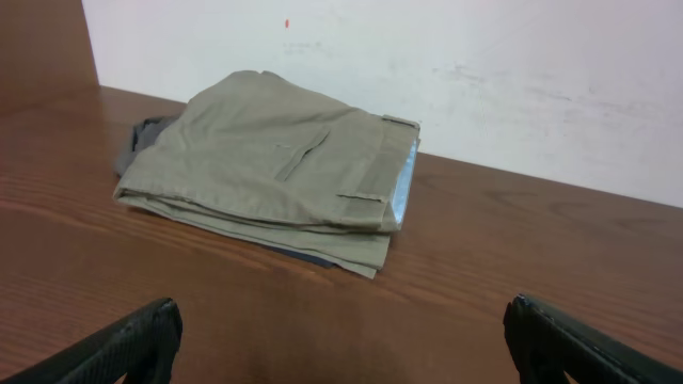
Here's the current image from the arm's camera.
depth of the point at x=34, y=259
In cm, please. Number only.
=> 29.2
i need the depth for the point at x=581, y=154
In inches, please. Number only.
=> 22.2
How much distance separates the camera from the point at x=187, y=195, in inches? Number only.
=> 12.8
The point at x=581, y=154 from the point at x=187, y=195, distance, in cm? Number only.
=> 59.2
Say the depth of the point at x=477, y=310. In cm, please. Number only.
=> 32.2
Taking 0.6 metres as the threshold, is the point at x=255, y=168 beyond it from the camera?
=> no
